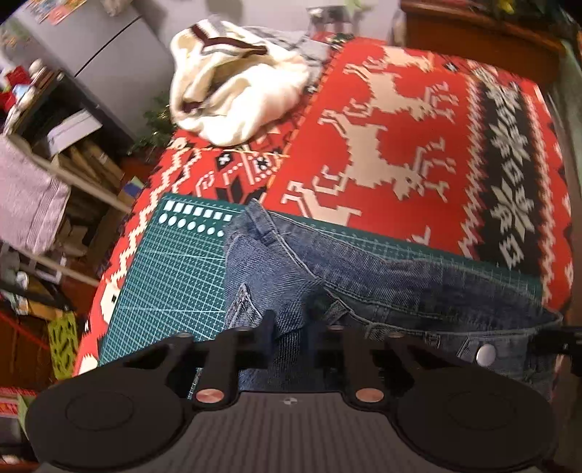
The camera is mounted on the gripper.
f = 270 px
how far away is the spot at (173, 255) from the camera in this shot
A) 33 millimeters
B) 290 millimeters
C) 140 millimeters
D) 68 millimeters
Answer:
B
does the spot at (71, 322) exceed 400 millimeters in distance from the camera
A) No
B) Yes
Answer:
B
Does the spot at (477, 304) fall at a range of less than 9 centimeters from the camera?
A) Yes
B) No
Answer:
B
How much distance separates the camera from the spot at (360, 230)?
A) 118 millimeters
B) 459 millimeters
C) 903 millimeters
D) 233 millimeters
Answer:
D
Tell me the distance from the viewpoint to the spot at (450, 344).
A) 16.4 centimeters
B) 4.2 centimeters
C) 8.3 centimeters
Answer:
A
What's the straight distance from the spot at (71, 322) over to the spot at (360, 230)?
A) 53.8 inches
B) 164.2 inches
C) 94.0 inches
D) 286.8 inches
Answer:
A
